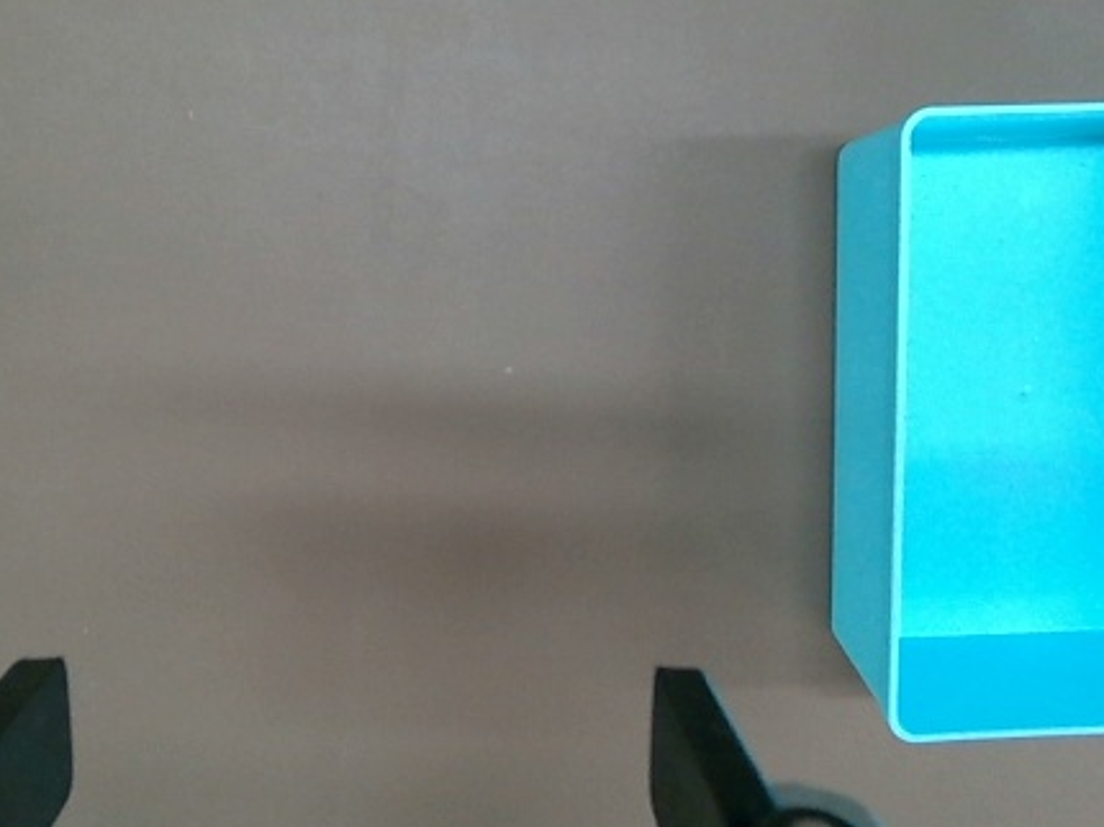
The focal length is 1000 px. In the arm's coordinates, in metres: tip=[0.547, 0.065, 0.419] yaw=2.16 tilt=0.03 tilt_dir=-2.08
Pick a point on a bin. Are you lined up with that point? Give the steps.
Bin: at (863, 404)
Spot straight below the gripper: (421, 368)
Gap right in the image ≈ 0.242 m
Gap up in the image ≈ -0.017 m
Image right, in the arm's axes = (cos(yaw), sin(yaw)) = (cos(2.16), sin(2.16)) = (-0.556, 0.831)
Image up, in the arm's axes = (-sin(yaw), cos(yaw)) = (-0.831, -0.556)
Move = gap right × image right + gap up × image up = 0.242 × (-0.556, 0.831) + (-0.017) × (-0.831, -0.556) = (-0.120, 0.211) m
Goal = tip + move = (0.547, 0.065) + (-0.120, 0.211) = (0.427, 0.276) m
Distance to move = √((-0.120)² + 0.211²) = 0.243 m
Lined up (within 0.02 m)? 0.243 ≥ 0.02, so no
